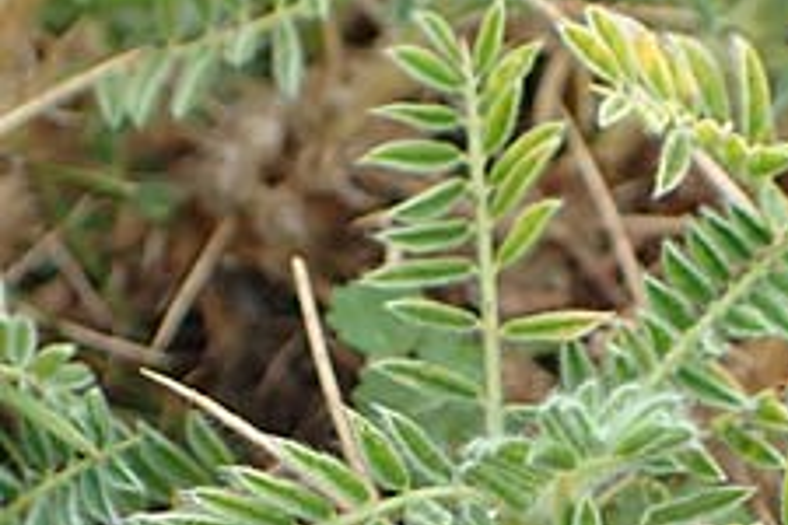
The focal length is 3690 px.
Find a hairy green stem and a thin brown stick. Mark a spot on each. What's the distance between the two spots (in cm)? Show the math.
Hairy green stem: pixel (485, 257), depth: about 42.7 cm
Thin brown stick: pixel (327, 369), depth: about 43.8 cm
Offset across the image: about 2.2 cm
Depth offset = 43.8 - 42.7 = 1.1 cm
Straight-line distance = sqrt(offset across the image^2 + depth offset^2) = sqrt(2.2^2 + 1.1^2) = 2.5 cm
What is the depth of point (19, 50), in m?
0.48
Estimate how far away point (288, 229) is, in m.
0.50
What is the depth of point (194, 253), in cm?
50.3
